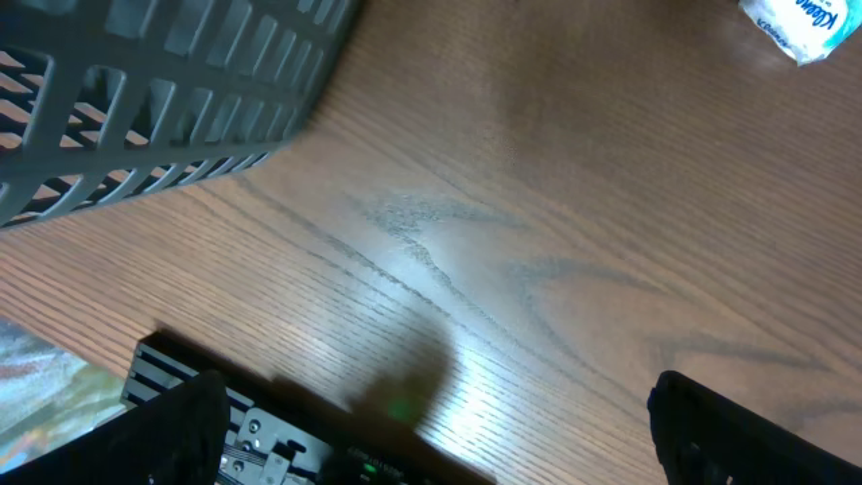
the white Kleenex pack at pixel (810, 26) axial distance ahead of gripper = 18.9 cm.
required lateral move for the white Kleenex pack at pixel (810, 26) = Right.
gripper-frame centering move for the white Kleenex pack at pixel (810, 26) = Right by 20.2 cm, then up by 7.5 cm.
